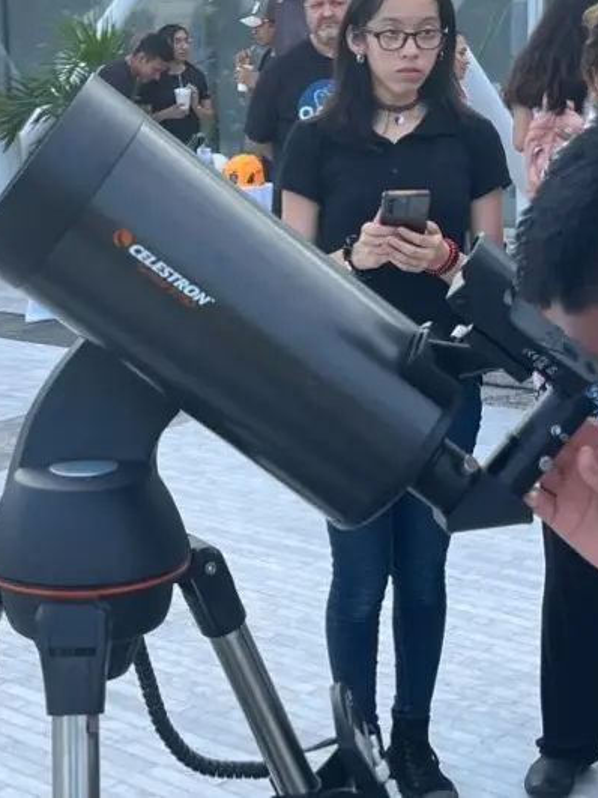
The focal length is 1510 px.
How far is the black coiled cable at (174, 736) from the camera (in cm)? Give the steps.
Endpoints: (136, 647), (329, 747)
True span ≈ 29.6 cm
Span in the image = √((329 − 136)² + (747 − 647)²) = 217 px
Depth = focal length × true span ÷ span in the image = 1510 × 29.6 ÷ 217 = 206.0 cm
